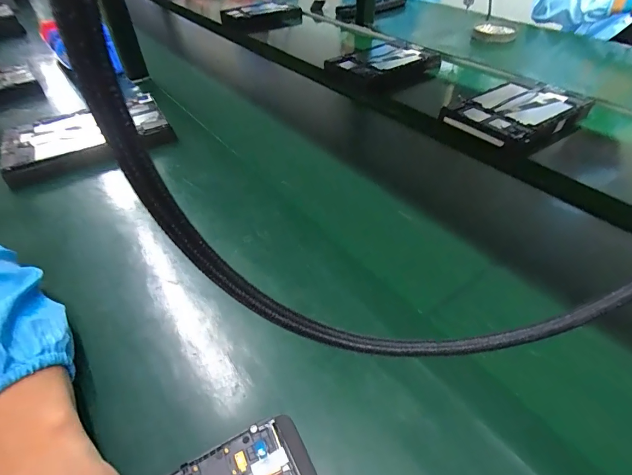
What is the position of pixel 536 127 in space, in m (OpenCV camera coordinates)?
(0.358, -0.179, 0.570)

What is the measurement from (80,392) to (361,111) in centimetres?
85.6

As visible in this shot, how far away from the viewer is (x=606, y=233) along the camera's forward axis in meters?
0.437

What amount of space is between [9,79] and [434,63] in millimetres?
897

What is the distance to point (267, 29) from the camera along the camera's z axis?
1127mm

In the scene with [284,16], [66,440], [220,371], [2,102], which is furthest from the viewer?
[284,16]

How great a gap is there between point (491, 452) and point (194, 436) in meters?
0.223

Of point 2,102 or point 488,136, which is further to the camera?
point 2,102

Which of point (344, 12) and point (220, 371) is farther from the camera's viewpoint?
point (344, 12)

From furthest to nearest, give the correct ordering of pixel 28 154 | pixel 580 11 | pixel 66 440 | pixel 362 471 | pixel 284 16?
pixel 284 16, pixel 580 11, pixel 28 154, pixel 362 471, pixel 66 440

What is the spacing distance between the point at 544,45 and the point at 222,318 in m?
1.188

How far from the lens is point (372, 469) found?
0.264 meters

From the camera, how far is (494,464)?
0.255 meters

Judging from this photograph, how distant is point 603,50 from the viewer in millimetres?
946

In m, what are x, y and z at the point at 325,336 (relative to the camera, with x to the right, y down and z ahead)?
(0.003, 0.029, 0.102)

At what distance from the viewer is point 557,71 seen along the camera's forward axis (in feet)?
3.369

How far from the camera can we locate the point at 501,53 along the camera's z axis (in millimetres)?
1072

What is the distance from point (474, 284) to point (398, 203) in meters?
0.145

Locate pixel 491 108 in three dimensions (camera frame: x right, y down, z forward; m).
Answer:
(0.308, -0.227, 0.617)

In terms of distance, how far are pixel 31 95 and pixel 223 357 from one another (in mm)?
732

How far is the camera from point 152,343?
0.327m

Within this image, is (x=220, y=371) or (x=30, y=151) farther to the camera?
(x=30, y=151)

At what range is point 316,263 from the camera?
388 millimetres
